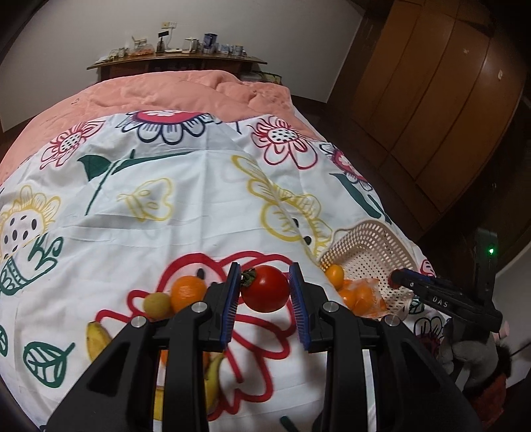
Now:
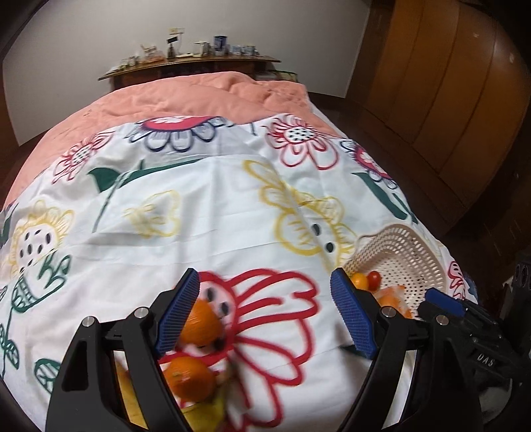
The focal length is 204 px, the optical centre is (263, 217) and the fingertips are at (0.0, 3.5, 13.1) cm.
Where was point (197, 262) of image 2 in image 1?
[189, 245]
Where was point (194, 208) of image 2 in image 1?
[186, 195]
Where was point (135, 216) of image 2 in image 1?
[130, 200]
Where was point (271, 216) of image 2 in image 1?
[258, 205]
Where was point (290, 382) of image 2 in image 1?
[277, 355]
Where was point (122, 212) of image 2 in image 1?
[117, 196]
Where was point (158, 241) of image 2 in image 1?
[152, 225]
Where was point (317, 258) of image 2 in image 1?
[299, 244]
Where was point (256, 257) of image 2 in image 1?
[244, 240]
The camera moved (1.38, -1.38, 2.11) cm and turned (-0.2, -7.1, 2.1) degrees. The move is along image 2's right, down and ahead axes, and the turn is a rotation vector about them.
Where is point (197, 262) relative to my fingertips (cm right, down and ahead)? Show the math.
Match in image 1: (189, 245)
Lens distortion: small
Without the rotation = (189, 245) rotated by (0.2, 7.1, -2.1) degrees = (218, 245)
Shift in x = 218 − 197 = 21 px
Pixels from centre = 218 − 263 = -45 px
Depth = (focal length × move right − pixels from centre × move ahead) ÷ shift = (204 × 1.38 − (-45) × 2.11) ÷ 21 = (281.52 − (-94.95)) ÷ 21 = 376.47 ÷ 21 = 17.9 cm
Right of the camera ≈ -6.2 cm
Down from the camera ≈ 4.2 cm
From the fingertips = (right, down, depth) − fingertips = (-6.2, 4.2, 17.9) − (0.0, 3.5, 13.1) = (-6.2, 0.7, 4.8) cm
Would the fingertips close on that exact spot? no
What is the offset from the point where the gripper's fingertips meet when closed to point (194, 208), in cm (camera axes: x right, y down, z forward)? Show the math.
Match in image 1: (186, 195)
Lens distortion: too large to triangulate
Depth by eye ≈ 21.4 cm
Right of the camera ≈ -7.5 cm
Down from the camera ≈ -1.0 cm
From the fingertips = (right, down, depth) − fingertips = (-7.5, -1.0, 21.4) − (0.0, 3.5, 13.1) = (-7.5, -4.5, 8.3) cm
Would the fingertips close on that exact spot? no
